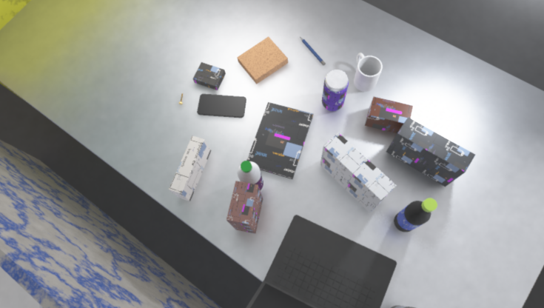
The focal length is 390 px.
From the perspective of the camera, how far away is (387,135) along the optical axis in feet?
3.979

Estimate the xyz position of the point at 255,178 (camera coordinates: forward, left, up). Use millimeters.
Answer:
(1048, 44, -65)

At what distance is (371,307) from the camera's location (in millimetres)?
1037

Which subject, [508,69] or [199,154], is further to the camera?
[508,69]

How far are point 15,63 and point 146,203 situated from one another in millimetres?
812

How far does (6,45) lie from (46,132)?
722 mm

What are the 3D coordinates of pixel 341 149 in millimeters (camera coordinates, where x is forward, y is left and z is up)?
(1033, -183, 10)

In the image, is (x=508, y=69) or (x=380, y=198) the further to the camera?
(x=508, y=69)

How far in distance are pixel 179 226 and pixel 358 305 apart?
104.3cm

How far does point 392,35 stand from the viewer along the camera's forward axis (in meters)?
1.333

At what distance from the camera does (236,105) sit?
1.271 meters

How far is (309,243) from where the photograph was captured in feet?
3.622

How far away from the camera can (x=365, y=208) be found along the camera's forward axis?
1.137 metres

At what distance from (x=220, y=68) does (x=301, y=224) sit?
1.904 feet

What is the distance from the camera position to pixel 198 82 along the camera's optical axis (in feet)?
4.273

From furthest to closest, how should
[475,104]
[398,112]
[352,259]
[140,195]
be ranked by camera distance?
[140,195], [475,104], [398,112], [352,259]

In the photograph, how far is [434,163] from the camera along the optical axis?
1.074 meters
